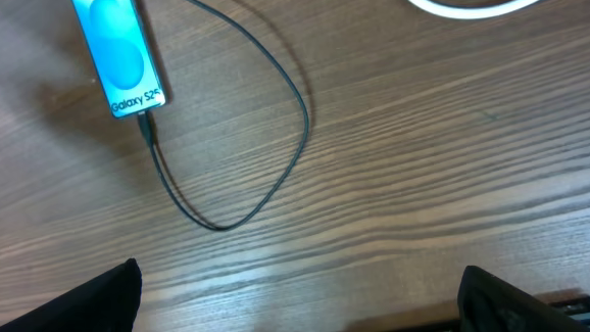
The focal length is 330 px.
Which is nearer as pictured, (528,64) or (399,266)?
(528,64)

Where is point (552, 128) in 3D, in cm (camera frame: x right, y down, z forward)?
(22.2, -3.3, 27.9)

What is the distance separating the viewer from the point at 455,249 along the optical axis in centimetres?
32.1

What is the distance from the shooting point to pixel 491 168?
0.30 meters

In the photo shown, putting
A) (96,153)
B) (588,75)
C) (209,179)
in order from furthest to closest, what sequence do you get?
(96,153), (209,179), (588,75)

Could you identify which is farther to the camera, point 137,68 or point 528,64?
point 137,68

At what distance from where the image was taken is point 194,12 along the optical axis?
0.32 metres

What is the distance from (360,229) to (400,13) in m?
0.21

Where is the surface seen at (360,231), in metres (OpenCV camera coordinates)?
(0.067, 0.066, 0.337)

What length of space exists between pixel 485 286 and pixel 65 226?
47.6 cm

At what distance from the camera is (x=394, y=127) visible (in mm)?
307

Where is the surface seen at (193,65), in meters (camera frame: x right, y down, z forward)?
(-0.103, -0.101, 0.334)

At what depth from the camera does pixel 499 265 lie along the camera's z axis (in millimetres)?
316

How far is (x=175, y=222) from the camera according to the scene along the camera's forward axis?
38.1 centimetres

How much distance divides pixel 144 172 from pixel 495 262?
1.237ft

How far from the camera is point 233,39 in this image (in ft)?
1.05

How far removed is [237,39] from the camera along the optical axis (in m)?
0.32

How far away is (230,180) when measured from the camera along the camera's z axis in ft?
1.16

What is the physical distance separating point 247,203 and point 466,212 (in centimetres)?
21.8

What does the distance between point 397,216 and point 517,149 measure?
121mm

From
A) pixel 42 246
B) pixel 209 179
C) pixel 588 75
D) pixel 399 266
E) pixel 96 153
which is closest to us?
pixel 588 75

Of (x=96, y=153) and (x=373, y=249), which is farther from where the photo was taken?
(x=96, y=153)
